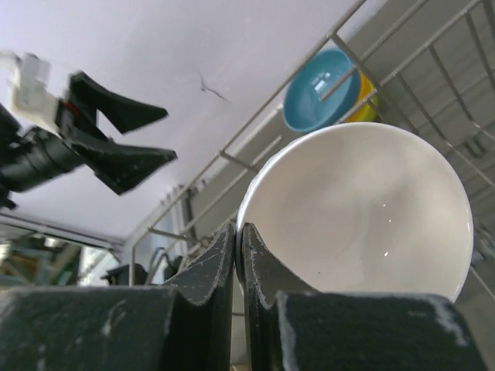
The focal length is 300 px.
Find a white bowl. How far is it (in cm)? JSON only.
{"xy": [360, 206], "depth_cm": 17.4}
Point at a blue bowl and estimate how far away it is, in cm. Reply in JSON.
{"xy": [306, 115], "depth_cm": 43.6}
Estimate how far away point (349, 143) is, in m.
0.150
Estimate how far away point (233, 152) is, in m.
0.674
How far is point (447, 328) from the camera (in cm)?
3.3
